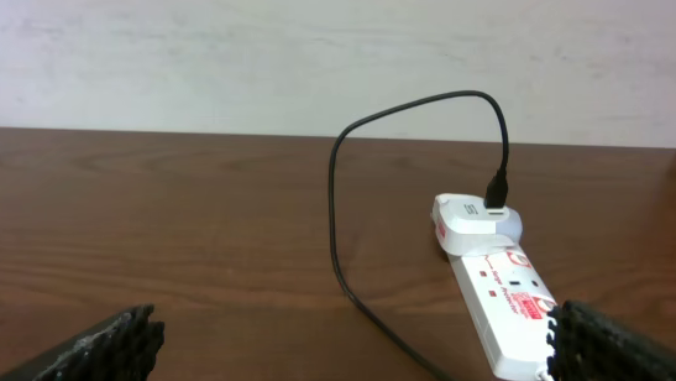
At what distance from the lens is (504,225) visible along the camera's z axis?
1.108 feet

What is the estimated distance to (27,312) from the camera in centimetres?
31.9

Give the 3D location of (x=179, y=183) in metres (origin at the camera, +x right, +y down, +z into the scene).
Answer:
(-0.196, -0.008, 0.501)

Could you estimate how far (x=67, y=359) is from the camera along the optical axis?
0.07 meters

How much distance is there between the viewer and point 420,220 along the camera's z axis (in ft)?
1.41

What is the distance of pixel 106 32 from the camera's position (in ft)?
1.78

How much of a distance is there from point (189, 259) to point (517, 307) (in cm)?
28.3

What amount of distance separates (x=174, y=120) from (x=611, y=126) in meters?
0.67

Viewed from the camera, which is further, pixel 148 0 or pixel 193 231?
pixel 148 0

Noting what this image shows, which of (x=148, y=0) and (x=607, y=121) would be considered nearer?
(x=148, y=0)

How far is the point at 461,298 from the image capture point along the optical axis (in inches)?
12.97

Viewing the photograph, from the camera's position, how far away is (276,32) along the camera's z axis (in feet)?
1.80

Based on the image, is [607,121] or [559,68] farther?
[607,121]

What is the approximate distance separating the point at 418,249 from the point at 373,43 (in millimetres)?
310

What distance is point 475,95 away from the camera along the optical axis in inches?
23.29

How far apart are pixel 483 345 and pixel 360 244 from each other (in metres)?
0.15

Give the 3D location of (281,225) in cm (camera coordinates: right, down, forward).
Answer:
(-6.0, 3.7, 42.4)

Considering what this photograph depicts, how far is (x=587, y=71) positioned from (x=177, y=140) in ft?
2.03

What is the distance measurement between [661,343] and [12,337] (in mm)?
489

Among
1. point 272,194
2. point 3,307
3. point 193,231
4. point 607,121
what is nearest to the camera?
point 3,307

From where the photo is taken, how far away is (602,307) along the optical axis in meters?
0.33

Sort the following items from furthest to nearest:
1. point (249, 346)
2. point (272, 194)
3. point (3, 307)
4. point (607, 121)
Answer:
point (607, 121), point (272, 194), point (3, 307), point (249, 346)

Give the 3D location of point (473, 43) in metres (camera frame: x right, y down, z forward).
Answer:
(0.189, -0.204, 0.556)
